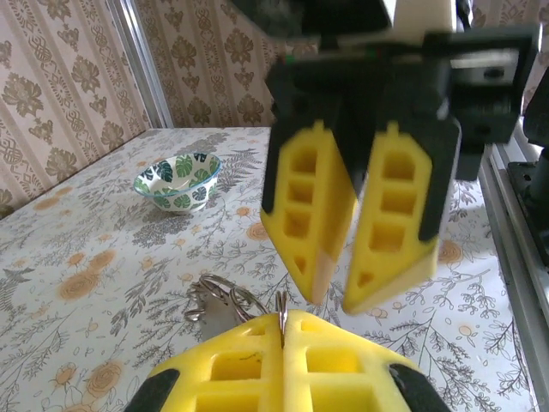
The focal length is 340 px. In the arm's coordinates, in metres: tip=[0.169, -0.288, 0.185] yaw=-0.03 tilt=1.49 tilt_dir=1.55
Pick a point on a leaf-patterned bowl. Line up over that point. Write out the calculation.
Leaf-patterned bowl: pixel (160, 180)
Going straight down, the gripper lands: below the image
Gap right in the image ≈ -0.198 m
Gap up in the image ≈ 0.388 m
Image right, in the arm's axes = (cos(yaw), sin(yaw)) = (cos(-0.03), sin(-0.03)) = (1.000, -0.030)
Image up, in the arm's axes = (-sin(yaw), cos(yaw)) = (0.030, 1.000)
Move = gap right × image right + gap up × image up = -0.198 × (1.000, -0.030) + 0.388 × (0.030, 1.000) = (-0.186, 0.394) m
Goal = tip + move = (0.169, -0.288) + (-0.186, 0.394) = (-0.017, 0.106) m
Distance to move = √((-0.186)² + 0.394²) = 0.436 m
Lined up before moving (within 0.02 m)? 0.436 ≥ 0.02, so no
